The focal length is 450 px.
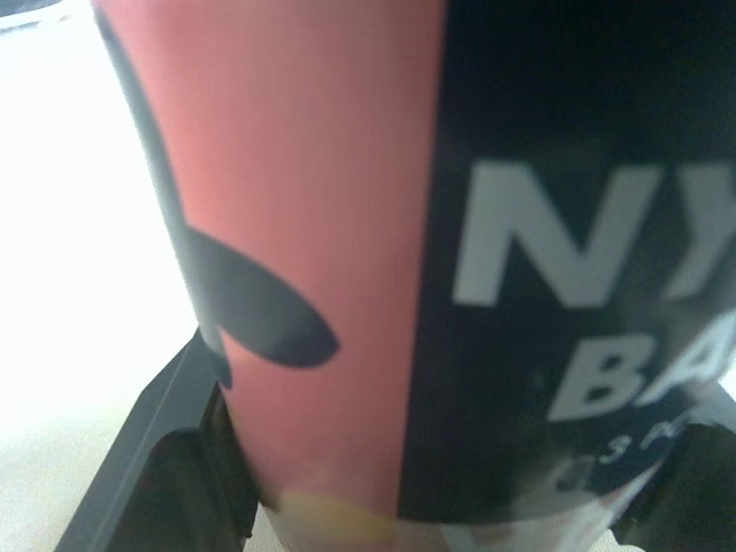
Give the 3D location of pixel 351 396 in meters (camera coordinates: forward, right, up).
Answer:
(0.050, -0.002, -0.013)

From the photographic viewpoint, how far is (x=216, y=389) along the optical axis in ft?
0.202

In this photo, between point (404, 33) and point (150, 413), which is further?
point (150, 413)

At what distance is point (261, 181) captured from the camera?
0.131ft

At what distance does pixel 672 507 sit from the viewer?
6.1 cm

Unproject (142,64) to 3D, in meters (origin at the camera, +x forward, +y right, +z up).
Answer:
(0.040, -0.020, 0.019)

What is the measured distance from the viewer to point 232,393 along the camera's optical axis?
0.055m

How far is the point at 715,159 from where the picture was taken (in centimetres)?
3.7

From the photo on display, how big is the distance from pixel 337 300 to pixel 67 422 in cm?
10.1

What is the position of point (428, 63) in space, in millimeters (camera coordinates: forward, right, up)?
(33, 4, 15)

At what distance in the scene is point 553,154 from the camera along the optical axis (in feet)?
0.115

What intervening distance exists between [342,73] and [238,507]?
0.199 ft

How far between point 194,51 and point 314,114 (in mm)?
11

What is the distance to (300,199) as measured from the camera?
3.9 centimetres

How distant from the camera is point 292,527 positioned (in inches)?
2.56

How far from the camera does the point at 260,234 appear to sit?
43 millimetres

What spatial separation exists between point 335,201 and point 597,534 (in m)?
0.061

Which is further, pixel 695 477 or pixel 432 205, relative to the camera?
pixel 695 477

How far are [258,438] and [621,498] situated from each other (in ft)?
0.160

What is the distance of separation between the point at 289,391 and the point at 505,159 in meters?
0.035
